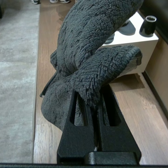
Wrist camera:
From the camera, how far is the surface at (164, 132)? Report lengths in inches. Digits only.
38.8
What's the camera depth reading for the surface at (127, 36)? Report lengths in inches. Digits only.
37.8
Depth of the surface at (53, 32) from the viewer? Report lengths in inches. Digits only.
65.4
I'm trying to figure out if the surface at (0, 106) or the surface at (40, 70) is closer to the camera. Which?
surface at (0, 106)
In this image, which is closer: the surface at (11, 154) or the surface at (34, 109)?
surface at (11, 154)
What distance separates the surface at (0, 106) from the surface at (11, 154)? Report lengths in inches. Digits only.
14.7
